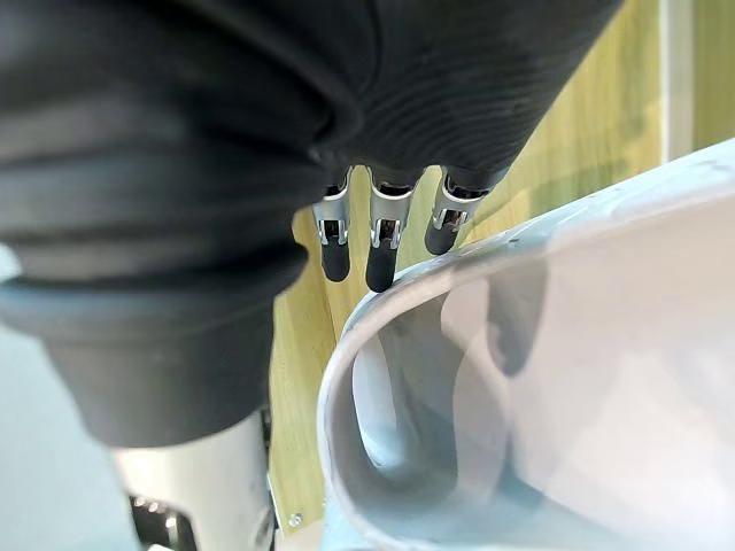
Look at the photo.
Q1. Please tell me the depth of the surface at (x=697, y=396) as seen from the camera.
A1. 5 inches

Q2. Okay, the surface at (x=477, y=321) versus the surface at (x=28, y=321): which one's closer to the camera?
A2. the surface at (x=28, y=321)

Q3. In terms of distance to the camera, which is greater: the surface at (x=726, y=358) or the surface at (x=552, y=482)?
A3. the surface at (x=552, y=482)

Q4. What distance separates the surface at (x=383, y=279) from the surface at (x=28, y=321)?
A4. 5 inches

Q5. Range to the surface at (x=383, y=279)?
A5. 6 inches

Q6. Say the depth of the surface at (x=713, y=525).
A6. 5 inches

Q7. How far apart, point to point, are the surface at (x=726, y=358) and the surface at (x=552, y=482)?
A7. 3 inches

